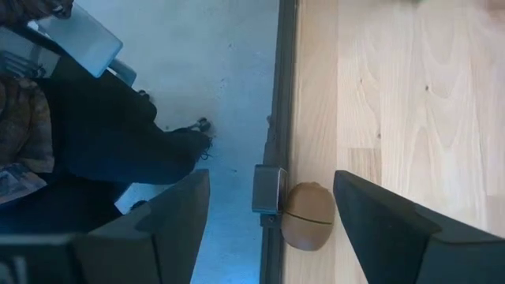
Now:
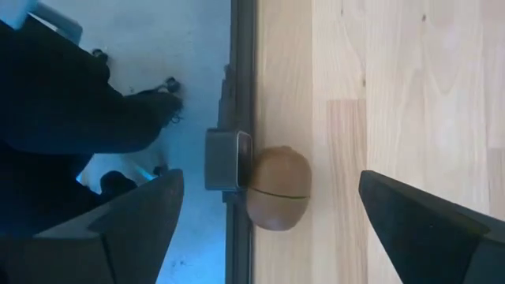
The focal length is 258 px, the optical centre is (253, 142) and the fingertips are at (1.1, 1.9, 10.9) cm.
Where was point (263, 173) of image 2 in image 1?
[296, 201]
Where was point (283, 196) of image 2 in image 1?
[312, 221]
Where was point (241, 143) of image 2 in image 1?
[281, 177]
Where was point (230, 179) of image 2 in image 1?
[271, 203]
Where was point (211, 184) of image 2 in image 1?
[256, 206]
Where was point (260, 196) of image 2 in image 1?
[294, 220]
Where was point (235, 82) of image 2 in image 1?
[276, 130]
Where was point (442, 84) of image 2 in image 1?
[444, 140]
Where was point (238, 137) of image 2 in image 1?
[279, 172]
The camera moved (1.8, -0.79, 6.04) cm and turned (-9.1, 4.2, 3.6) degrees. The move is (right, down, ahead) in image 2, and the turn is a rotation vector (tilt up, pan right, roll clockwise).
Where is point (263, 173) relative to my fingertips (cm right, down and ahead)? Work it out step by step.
In image 1: (296, 201)
Lens distortion: small
Without the rotation = (296, 201) rotated by (9.1, -4.2, -3.6) degrees = (278, 157)
Shift in y = 157 - 173 = -16 px
Pixels from centre = 157 - 142 = 15 px
Depth = (focal length · move down - pixels from centre · move ahead) / shift = (258 · (-0.79) - 15 · 6.04) / (-16) = (-203.82 - 90.6) / (-16) = -294.42 / (-16) = 18.4 cm
Right of the camera = (x - centre x) · depth / focal length = (263 - 253) · 18.4 / 258 = 0.7 cm
Down from the camera = (y - centre y) · depth / focal length = (173 - 142) · 18.4 / 258 = 2.2 cm
From the fingertips = (right, down, depth) - fingertips = (0.7, 2.2, 18.4) - (1.1, 1.9, 10.9) = (-0.4, 0.3, 7.5) cm
Between the fingers? no
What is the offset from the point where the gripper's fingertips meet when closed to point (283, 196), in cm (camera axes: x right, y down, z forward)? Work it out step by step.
In image 1: (312, 221)
Lens distortion: small
Without the rotation = (312, 221) rotated by (9.1, -4.2, -3.6) degrees = (294, 174)
Shift in y = 174 - 196 = -22 px
Pixels from centre = 174 - 142 = 32 px
Depth = (focal length · move down - pixels from centre · move ahead) / shift = (258 · (-0.79) - 32 · 6.04) / (-22) = (-203.82 - 193.28) / (-22) = -397.1 / (-22) = 18.1 cm
Right of the camera = (x - centre x) · depth / focal length = (283 - 253) · 18.1 / 258 = 2.1 cm
Down from the camera = (y - centre y) · depth / focal length = (196 - 142) · 18.1 / 258 = 3.8 cm
From the fingertips = (right, down, depth) - fingertips = (2.1, 3.8, 18.1) - (1.1, 1.9, 10.9) = (1.0, 1.9, 7.2) cm
Between the fingers? no
